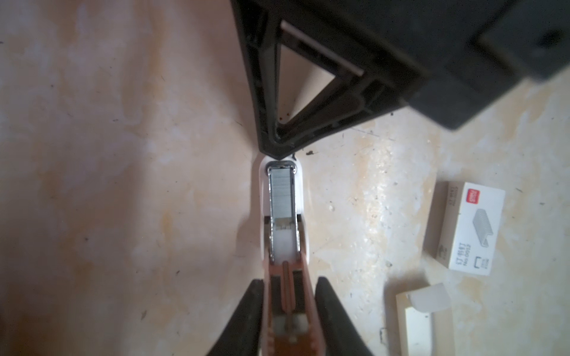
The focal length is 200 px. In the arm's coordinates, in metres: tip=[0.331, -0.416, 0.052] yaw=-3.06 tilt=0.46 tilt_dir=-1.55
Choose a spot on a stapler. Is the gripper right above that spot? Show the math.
Stapler: at (282, 246)
Where the gripper would land: (285, 255)
Gap right in the picture ~ -0.002 m
Gap up in the picture ~ 0.014 m
Picture right, in the arm's axes = (cos(yaw), sin(yaw)) = (cos(-3.06), sin(-3.06)) = (-0.997, -0.082)
Picture up, in the arm's axes = (-sin(yaw), cos(yaw)) = (0.082, -0.997)
Move = gap right * picture right + gap up * picture up = -0.002 * (-0.997, -0.082) + 0.014 * (0.082, -0.997) = (0.003, -0.014) m
Goal = tip + move = (0.331, -0.416) + (0.003, -0.014) = (0.334, -0.430) m
Length of the move = sqrt(0.003**2 + (-0.014)**2) = 0.014 m
Lined up (within 0.02 m)? 0.014 < 0.02, so yes
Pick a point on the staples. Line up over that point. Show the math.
Staples: at (280, 194)
Where the gripper would land: (285, 255)
Gap right in the picture ~ -0.003 m
Gap up in the picture ~ 0.040 m
Picture right, in the arm's axes = (cos(yaw), sin(yaw)) = (cos(-3.06), sin(-3.06)) = (-0.997, -0.082)
Picture up, in the arm's axes = (-sin(yaw), cos(yaw)) = (0.082, -0.997)
Move = gap right * picture right + gap up * picture up = -0.003 * (-0.997, -0.082) + 0.040 * (0.082, -0.997) = (0.006, -0.040) m
Goal = tip + move = (0.331, -0.416) + (0.006, -0.040) = (0.337, -0.456) m
Length of the move = sqrt(0.006**2 + (-0.040)**2) = 0.040 m
Already lined up (within 0.02 m)? 0.040 >= 0.02, so no
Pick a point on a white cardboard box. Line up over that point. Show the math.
White cardboard box: at (468, 227)
Where the gripper would land: (285, 255)
Gap right in the picture ~ 0.119 m
Gap up in the picture ~ 0.018 m
Picture right, in the arm's axes = (cos(yaw), sin(yaw)) = (cos(-3.06), sin(-3.06)) = (-0.997, -0.082)
Picture up, in the arm's axes = (-sin(yaw), cos(yaw)) = (0.082, -0.997)
Move = gap right * picture right + gap up * picture up = 0.119 * (-0.997, -0.082) + 0.018 * (0.082, -0.997) = (-0.117, -0.028) m
Goal = tip + move = (0.331, -0.416) + (-0.117, -0.028) = (0.214, -0.444) m
Length of the move = sqrt((-0.117)**2 + (-0.028)**2) = 0.120 m
Already lined up (within 0.02 m)? 0.120 >= 0.02, so no
